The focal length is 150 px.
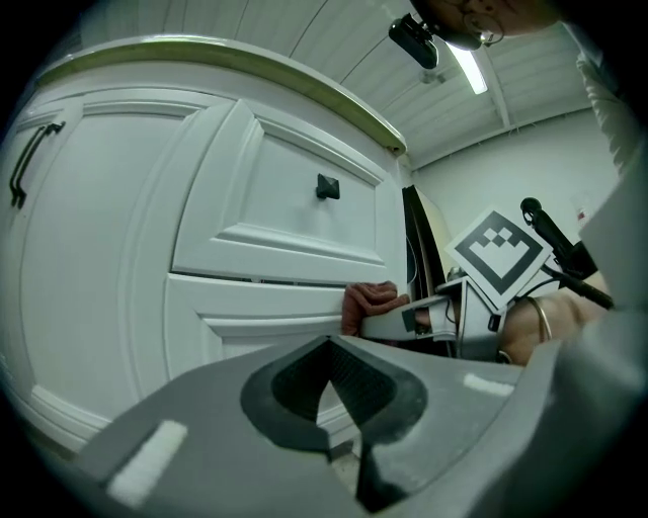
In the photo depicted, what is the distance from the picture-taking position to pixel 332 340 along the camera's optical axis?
9.9 centimetres

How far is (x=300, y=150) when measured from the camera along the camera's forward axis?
17.6cm

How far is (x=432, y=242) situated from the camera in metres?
1.463

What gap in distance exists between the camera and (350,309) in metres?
0.163

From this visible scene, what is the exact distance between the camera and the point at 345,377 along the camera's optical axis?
8.3cm

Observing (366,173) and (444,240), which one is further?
(444,240)

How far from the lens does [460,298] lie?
3.80 inches

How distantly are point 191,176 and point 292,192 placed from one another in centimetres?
10.6

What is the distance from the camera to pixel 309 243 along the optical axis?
16.8 cm

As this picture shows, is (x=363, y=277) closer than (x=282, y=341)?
No

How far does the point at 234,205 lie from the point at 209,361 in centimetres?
14.5

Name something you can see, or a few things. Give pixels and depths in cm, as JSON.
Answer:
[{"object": "cloth", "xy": [369, 304], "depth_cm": 15.4}]

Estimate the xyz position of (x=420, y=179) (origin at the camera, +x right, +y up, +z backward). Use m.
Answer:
(1.749, 1.454, -2.308)

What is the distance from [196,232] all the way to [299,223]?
0.102 meters

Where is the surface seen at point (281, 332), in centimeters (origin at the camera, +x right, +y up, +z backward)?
(-4.2, -7.4, -14.3)

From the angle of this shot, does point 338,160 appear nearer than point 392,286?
No

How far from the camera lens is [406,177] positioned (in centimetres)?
228.2

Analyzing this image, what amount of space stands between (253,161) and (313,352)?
0.619 feet
